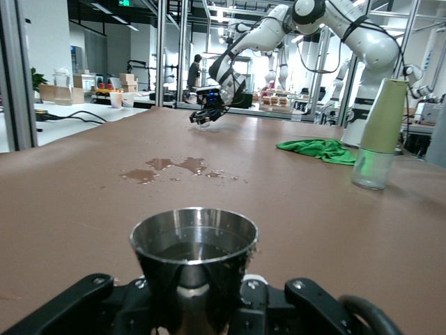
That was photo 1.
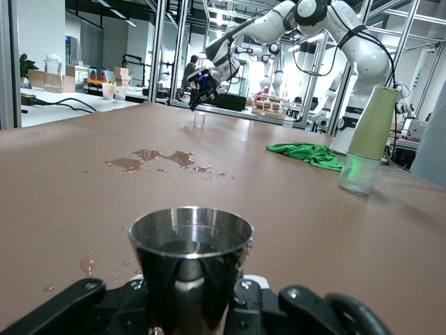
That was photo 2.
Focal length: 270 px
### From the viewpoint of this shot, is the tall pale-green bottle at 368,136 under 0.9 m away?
Yes.

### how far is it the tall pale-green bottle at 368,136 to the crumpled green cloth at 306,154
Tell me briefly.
0.288 m or so.

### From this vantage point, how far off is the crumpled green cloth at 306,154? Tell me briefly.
Looks like 0.856 m.

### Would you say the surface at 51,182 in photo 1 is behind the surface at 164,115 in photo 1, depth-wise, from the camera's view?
No.

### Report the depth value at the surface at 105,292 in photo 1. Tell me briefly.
Somewhere near 0.101 m.

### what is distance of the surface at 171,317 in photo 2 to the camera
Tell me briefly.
Around 0.088 m.

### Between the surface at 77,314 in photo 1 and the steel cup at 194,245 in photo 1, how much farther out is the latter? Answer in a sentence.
That's about 0.044 m.

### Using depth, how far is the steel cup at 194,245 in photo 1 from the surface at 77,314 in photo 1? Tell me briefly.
Approximately 0.057 m.

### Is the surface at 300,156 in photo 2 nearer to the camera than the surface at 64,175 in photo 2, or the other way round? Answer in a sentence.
The surface at 64,175 in photo 2 is in front.

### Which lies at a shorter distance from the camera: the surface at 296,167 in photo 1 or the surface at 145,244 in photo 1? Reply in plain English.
The surface at 145,244 in photo 1, by the look of it.

